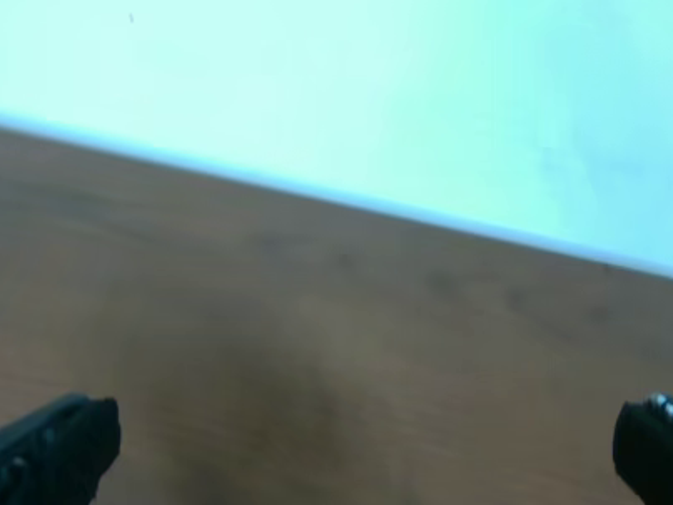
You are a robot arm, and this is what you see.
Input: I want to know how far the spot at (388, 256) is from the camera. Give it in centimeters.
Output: I'd say 61.5 cm.
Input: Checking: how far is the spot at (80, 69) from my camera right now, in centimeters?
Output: It's 57.7 cm away.
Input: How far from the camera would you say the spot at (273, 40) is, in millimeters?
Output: I'd estimate 534 mm.
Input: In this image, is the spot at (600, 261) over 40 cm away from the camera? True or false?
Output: True
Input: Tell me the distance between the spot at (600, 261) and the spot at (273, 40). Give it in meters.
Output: Roughly 0.497 m.
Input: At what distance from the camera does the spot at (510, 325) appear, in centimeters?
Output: 58.3 cm or so.
